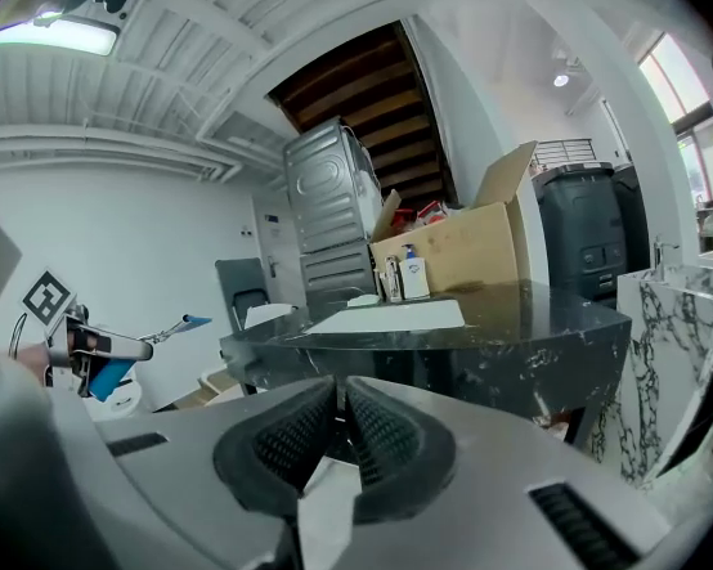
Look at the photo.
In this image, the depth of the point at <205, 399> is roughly 141.0 cm.
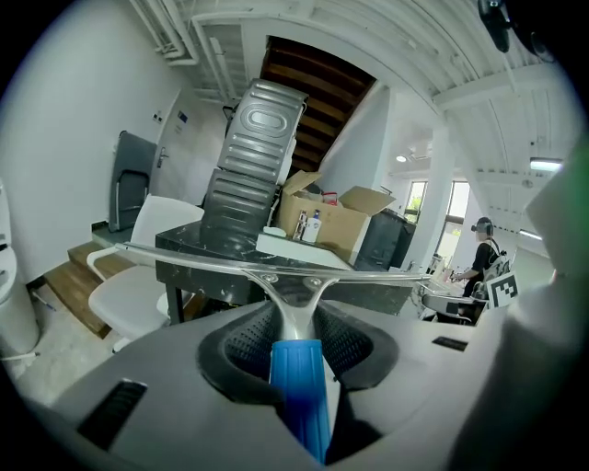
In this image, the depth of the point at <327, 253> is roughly 76.4 cm.
